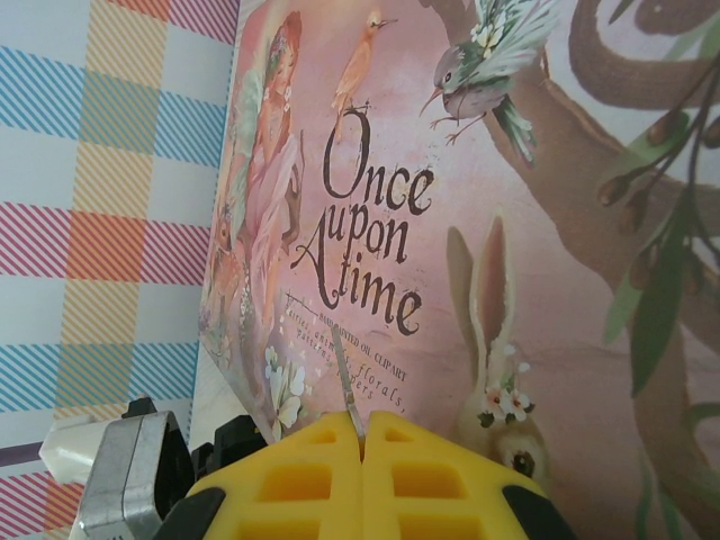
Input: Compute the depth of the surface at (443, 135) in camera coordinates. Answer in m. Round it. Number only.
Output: 0.11
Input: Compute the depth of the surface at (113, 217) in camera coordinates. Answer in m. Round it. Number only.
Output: 0.58
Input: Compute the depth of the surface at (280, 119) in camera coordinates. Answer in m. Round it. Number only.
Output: 0.18
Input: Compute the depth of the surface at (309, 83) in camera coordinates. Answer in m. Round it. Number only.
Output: 0.17
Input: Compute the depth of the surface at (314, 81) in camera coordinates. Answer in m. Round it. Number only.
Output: 0.16
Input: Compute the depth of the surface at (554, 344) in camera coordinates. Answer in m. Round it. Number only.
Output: 0.08
